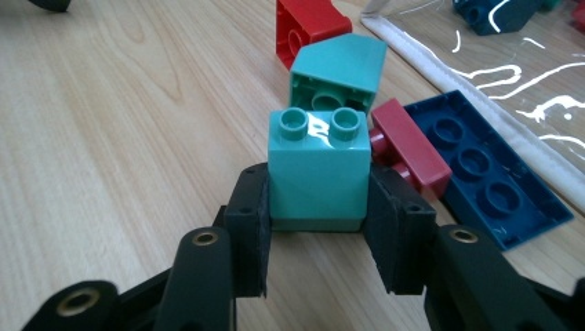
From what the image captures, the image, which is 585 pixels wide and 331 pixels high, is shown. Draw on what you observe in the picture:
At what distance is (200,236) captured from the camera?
6.7cm

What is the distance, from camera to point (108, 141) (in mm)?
125

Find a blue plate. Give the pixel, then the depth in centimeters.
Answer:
(483, 171), 11.4 centimeters

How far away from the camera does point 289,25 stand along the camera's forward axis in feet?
0.46

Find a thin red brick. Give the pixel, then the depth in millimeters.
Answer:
(411, 148), 97 millimeters

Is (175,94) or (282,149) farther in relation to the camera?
(175,94)

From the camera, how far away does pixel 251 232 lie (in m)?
0.07

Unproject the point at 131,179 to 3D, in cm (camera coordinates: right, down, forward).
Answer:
(-6.2, 0.6, 11.6)

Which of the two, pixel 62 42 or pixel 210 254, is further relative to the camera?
pixel 62 42

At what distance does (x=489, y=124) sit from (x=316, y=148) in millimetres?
85

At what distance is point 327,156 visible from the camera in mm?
82

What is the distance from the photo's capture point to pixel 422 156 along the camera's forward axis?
0.310 feet

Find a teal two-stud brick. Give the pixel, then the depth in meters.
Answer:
(318, 171), 0.083 meters

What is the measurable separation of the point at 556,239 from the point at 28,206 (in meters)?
0.20

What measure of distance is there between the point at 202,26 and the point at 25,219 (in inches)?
4.79

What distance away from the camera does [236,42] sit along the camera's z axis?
0.526ft

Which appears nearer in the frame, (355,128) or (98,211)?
(355,128)

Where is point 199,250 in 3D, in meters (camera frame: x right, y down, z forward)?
(-0.019, 0.018, 0.062)

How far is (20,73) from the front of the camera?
0.463 ft

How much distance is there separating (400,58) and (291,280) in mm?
127
